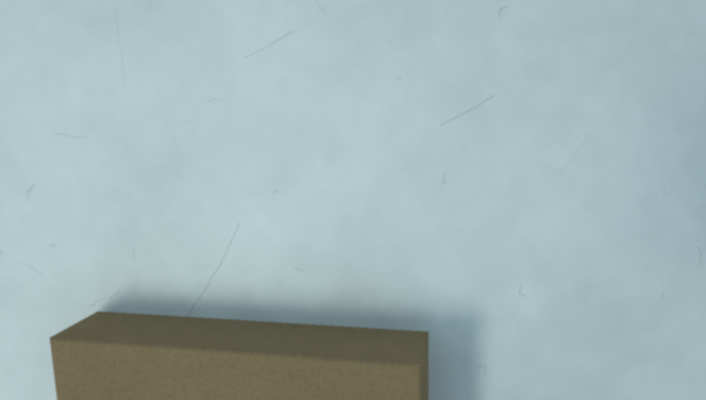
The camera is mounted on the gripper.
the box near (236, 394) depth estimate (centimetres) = 24.8
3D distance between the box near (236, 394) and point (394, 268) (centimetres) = 8.6
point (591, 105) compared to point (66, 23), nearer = point (591, 105)
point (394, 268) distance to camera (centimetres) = 26.2
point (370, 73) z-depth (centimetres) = 25.0
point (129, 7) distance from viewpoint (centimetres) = 26.8
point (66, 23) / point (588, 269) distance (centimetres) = 25.6
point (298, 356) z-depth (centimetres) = 23.9
